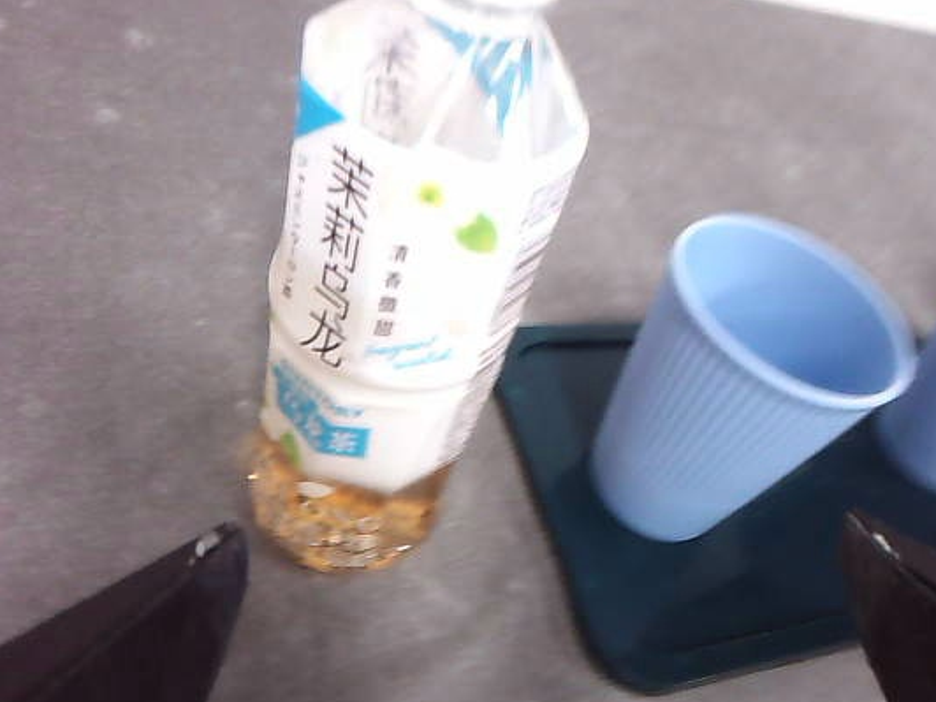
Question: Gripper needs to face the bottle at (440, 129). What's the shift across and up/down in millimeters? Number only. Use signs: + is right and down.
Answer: [-21, -57]

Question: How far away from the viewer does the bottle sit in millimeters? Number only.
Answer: 152

